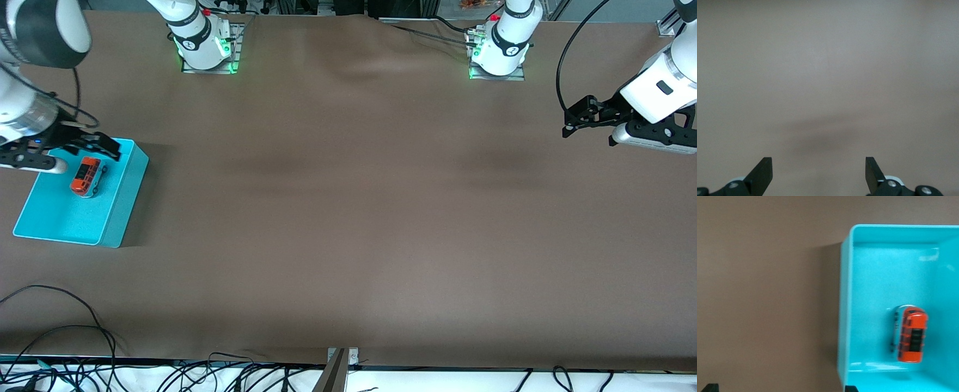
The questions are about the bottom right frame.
Prompt: In the direction the gripper is pointing, how far off is the bus at pixel x=911, y=334 in centimetres? A rough figure will do.
Response: 25 centimetres

Prompt: To get my fingers lined up with the bus at pixel x=911, y=334, which way and how far do I move sideways in centimetres? A rough figure will do.
Response: Right by 24 centimetres

